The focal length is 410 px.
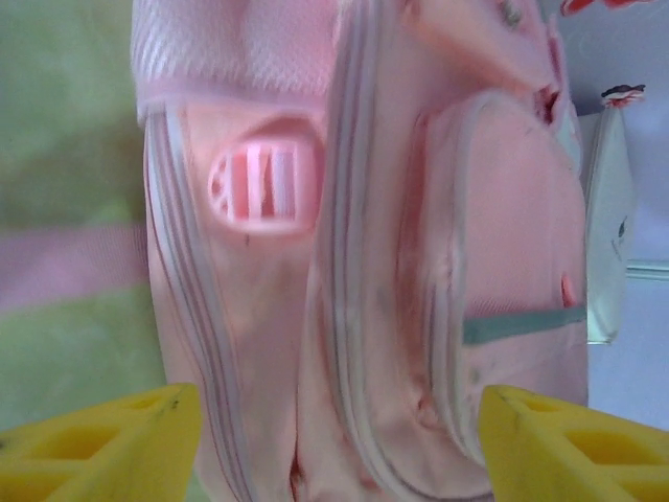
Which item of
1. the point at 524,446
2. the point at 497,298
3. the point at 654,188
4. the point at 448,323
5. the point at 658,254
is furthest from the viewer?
the point at 658,254

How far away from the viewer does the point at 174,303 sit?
0.460ft

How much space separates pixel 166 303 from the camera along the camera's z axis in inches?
5.64

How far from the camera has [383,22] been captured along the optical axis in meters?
0.132

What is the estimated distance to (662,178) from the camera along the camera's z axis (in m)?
0.580

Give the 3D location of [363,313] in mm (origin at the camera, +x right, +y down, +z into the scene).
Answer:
(9, 20, 133)

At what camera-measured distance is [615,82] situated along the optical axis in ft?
1.555

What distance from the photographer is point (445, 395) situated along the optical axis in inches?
5.61

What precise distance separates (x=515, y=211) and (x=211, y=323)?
13.9 cm

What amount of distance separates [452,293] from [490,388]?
0.165ft

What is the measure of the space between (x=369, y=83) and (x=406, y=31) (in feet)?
0.095

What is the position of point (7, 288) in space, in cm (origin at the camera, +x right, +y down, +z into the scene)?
(-11.3, 1.3, 14.0)

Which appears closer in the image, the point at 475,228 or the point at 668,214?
the point at 475,228

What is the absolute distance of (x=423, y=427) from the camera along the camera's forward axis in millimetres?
152

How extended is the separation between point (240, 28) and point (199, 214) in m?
0.068

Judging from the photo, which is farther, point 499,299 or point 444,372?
point 499,299

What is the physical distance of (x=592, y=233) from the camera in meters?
0.420

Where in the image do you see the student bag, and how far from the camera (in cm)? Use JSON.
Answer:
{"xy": [450, 241], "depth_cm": 13.4}
